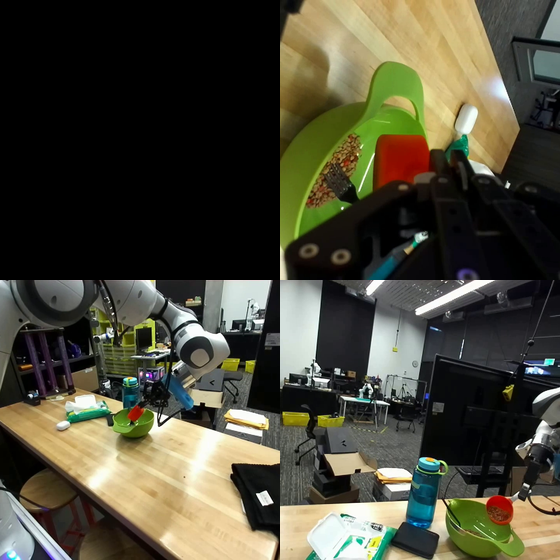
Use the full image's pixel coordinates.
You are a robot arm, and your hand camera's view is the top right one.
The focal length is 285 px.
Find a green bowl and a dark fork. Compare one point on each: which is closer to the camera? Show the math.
Green bowl: pixel (290, 186), depth ≈ 21.9 cm
Dark fork: pixel (338, 182), depth ≈ 33.3 cm
Depths: 21.9 < 33.3
Closer: green bowl
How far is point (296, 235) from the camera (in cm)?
20.8
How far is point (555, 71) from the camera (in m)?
3.955
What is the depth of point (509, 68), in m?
4.078
